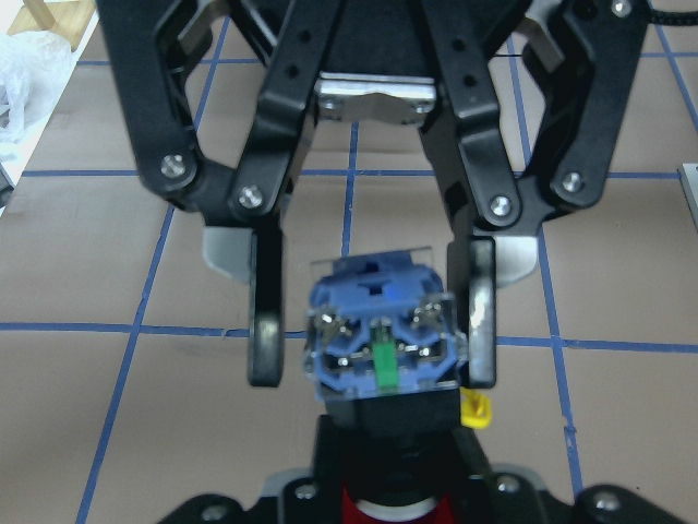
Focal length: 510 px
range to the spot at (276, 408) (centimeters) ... 53.8
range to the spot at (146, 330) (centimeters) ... 59.3
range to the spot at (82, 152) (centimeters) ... 74.3
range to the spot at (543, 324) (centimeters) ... 56.7
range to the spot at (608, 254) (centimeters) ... 60.8
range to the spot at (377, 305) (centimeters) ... 12.8
